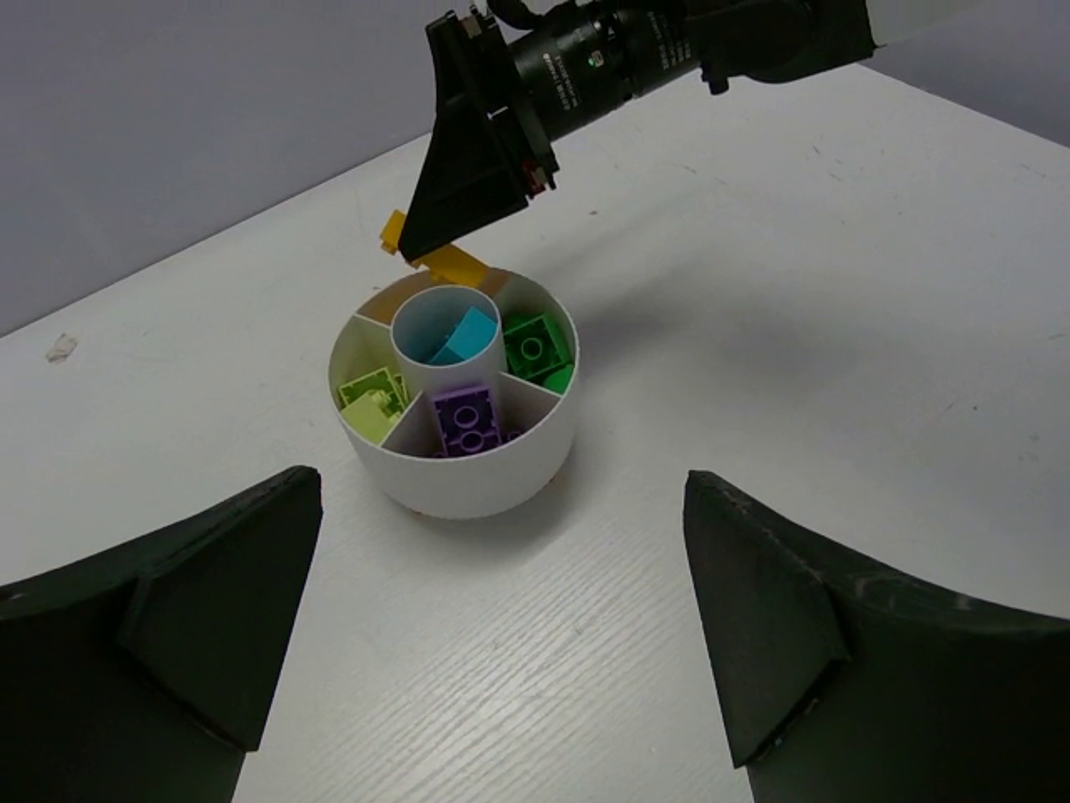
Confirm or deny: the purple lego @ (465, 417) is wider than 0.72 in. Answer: yes
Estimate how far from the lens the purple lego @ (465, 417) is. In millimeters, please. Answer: 364 mm
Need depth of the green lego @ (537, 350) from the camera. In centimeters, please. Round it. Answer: 41 cm
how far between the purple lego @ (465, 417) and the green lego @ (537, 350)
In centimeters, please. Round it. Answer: 7 cm
